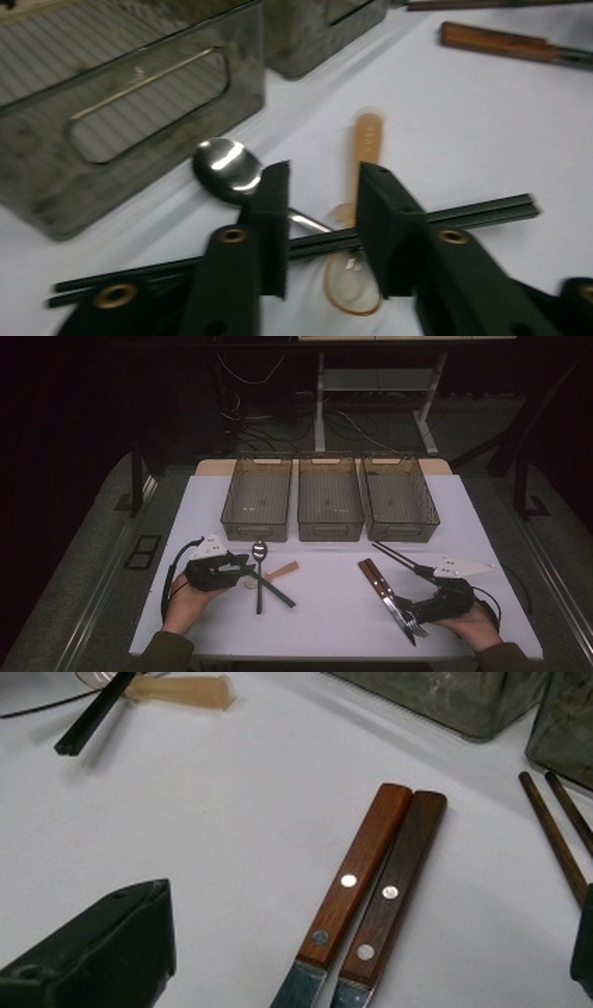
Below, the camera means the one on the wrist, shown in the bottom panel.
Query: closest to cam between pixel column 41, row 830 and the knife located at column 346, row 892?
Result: The knife located at column 346, row 892.
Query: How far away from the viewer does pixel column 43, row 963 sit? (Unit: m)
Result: 0.06 meters.
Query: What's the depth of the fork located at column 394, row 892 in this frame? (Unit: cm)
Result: 16 centimeters.
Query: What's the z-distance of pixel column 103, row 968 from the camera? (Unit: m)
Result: 0.06 meters.
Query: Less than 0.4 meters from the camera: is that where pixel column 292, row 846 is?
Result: Yep.
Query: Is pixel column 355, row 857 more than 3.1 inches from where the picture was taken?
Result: Yep.
